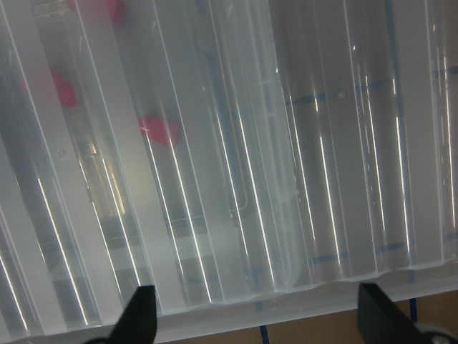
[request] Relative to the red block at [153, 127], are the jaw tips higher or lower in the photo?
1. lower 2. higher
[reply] 1.
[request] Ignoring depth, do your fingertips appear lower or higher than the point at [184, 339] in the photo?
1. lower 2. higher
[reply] 2.
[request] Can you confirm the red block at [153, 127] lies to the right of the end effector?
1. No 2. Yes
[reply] 1.
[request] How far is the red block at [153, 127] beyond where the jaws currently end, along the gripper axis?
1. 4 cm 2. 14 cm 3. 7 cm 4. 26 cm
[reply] 2.
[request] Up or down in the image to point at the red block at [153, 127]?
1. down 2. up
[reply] 2.
